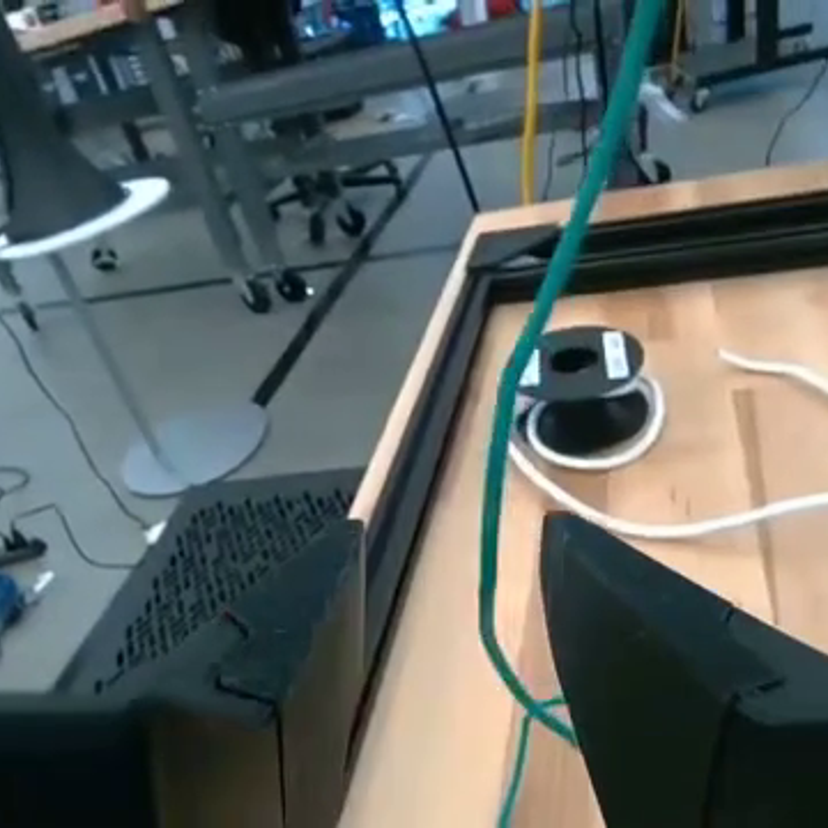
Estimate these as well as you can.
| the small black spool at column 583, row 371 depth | 35.9 centimetres. |
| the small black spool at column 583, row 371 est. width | 4.7 centimetres. |
